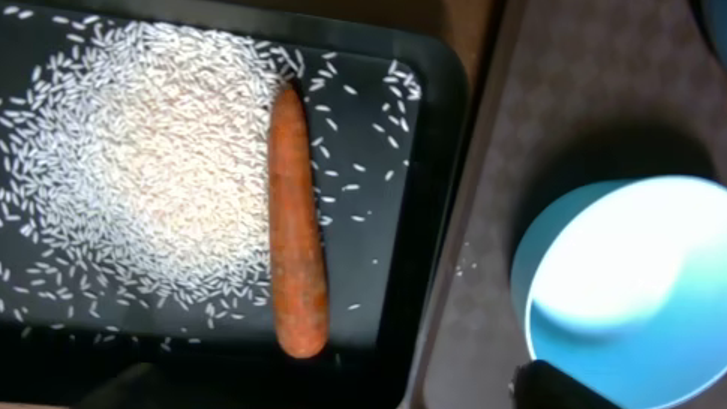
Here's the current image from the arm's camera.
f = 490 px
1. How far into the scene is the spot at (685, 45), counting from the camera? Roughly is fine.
about 25 cm
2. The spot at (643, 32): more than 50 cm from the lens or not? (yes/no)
no
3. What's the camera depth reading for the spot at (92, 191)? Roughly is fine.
about 23 cm
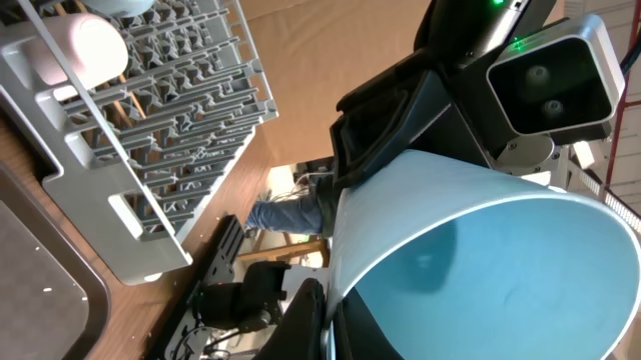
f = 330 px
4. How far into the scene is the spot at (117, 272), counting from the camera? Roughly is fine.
about 39 cm
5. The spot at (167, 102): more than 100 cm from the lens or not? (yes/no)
no
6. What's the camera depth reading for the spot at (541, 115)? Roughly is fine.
about 16 cm
